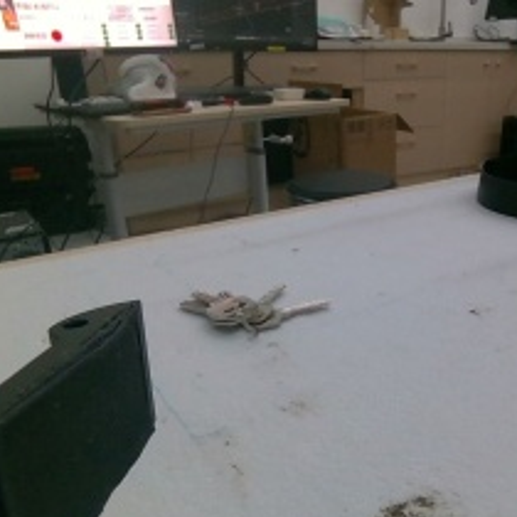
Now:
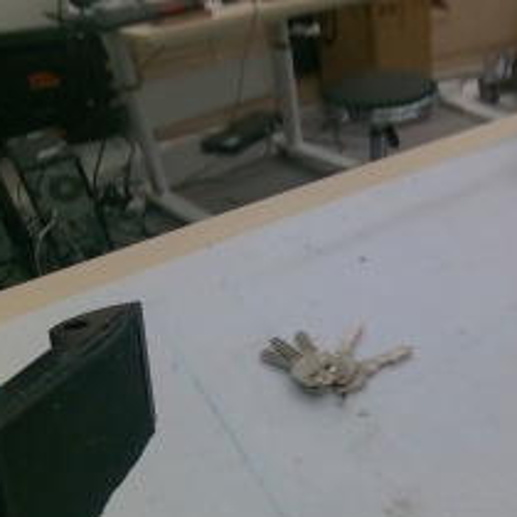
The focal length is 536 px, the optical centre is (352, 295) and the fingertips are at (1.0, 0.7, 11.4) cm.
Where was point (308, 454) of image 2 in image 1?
[211, 370]
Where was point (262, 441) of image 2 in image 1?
[166, 361]
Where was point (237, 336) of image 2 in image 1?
[161, 294]
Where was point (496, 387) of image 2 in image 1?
[408, 328]
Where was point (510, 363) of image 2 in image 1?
[425, 313]
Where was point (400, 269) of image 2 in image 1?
[329, 255]
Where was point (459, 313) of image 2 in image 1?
[380, 283]
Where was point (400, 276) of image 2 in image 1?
[328, 259]
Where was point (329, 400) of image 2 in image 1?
[241, 335]
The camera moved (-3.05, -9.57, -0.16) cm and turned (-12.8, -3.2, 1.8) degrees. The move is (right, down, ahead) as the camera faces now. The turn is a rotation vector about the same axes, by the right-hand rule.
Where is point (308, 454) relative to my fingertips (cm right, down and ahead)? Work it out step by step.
Same point in image 1: (211, 370)
Lens distortion: small
Corrected for the turn = (211, 370) rotated by (12.8, 3.2, -1.8) degrees = (244, 253)
Disparity in y = 253 - 454 = -201 px
Pixels from centre = 253 - 295 = -42 px
Depth = (focal length * move down - pixels from centre * move ahead) / disparity = (536 * (-9.57) - (-42) * (-0.16)) / (-201) = (-5129.52 - 6.72) / (-201) = -5136.24 / (-201) = 25.6 cm
Right of the camera = (x - centre x) * depth / focal length = (308 - 352) * 25.6 / 536 = -2.1 cm
Down from the camera = (y - centre y) * depth / focal length = (454 - 295) * 25.6 / 536 = 7.6 cm
From the fingertips = (right, down, depth) - fingertips = (-2.1, 7.6, 25.6) - (1.0, 0.7, 11.4) = (-3.1, 6.9, 14.2) cm
Between the fingers? no
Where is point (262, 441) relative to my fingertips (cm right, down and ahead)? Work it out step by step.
Same point in image 1: (166, 361)
Lens distortion: small
Corrected for the turn = (166, 361) rotated by (12.8, 3.2, -1.8) degrees = (200, 246)
Disparity in y = 246 - 441 = -195 px
Pixels from centre = 246 - 295 = -49 px
Depth = (focal length * move down - pixels from centre * move ahead) / disparity = (536 * (-9.57) - (-49) * (-0.16)) / (-195) = (-5129.52 - 7.84) / (-195) = -5137.36 / (-195) = 26.3 cm
Right of the camera = (x - centre x) * depth / focal length = (262 - 352) * 26.3 / 536 = -4.4 cm
Down from the camera = (y - centre y) * depth / focal length = (441 - 295) * 26.3 / 536 = 7.2 cm
From the fingertips = (right, down, depth) - fingertips = (-4.4, 7.2, 26.3) - (1.0, 0.7, 11.4) = (-5.4, 6.5, 14.9) cm
Between the fingers? no
